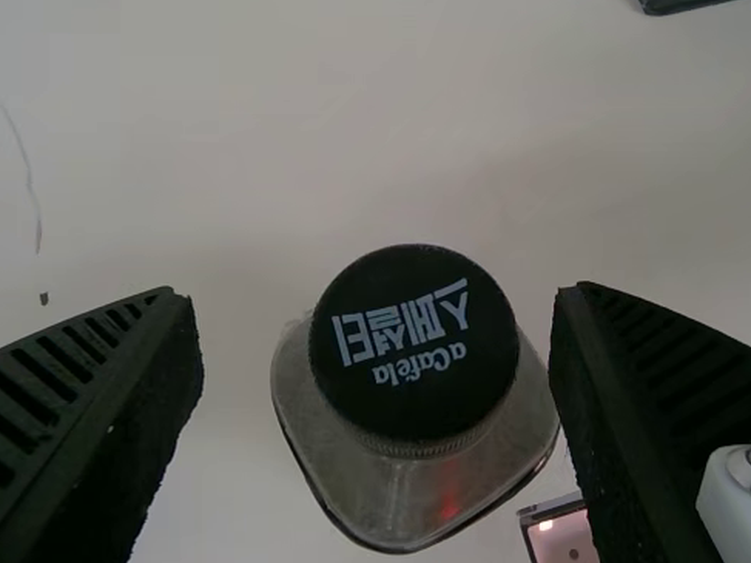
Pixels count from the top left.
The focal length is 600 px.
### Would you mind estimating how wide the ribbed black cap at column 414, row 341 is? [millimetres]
37 mm

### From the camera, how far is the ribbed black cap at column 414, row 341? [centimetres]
11 cm

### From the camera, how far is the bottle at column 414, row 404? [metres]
0.10 m

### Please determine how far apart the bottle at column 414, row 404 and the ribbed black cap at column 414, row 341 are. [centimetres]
1 cm

